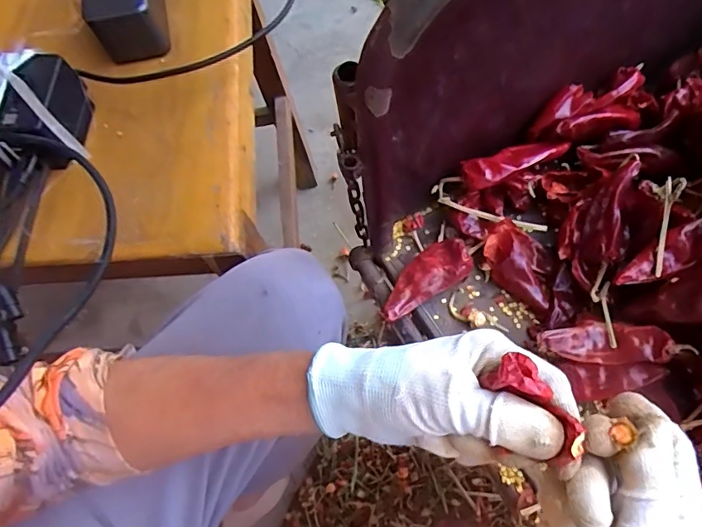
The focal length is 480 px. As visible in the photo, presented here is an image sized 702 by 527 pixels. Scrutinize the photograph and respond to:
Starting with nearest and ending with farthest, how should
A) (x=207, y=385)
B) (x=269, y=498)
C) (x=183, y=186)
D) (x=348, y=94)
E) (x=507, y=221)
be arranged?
(x=348, y=94) < (x=207, y=385) < (x=507, y=221) < (x=183, y=186) < (x=269, y=498)

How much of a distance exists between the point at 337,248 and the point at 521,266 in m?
0.557

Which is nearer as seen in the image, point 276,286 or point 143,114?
point 276,286

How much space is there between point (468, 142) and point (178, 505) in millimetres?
361

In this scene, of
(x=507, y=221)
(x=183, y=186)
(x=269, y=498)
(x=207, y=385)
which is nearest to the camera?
(x=207, y=385)

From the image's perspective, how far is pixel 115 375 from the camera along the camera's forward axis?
334 mm

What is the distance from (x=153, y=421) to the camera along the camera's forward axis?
314 mm

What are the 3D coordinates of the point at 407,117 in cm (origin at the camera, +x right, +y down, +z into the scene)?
(3.7, -9.0, 30.0)

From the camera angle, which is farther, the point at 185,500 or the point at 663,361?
the point at 185,500

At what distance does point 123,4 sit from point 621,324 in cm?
48.0

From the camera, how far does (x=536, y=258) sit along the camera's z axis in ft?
1.193

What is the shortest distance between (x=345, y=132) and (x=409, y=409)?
16.3 centimetres

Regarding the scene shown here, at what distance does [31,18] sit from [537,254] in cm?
54.0

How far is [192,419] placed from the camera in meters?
0.307

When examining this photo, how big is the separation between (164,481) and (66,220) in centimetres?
22.3

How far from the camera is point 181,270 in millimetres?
443

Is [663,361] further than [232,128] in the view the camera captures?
No

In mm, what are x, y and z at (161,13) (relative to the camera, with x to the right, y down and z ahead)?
(-180, -244, 519)

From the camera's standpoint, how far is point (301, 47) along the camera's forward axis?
3.409ft

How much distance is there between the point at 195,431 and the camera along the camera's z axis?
31.1 centimetres

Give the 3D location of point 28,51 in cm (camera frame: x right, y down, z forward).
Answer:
(-25.1, -16.8, 44.0)

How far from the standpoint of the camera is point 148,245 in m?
0.413

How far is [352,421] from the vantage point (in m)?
0.278
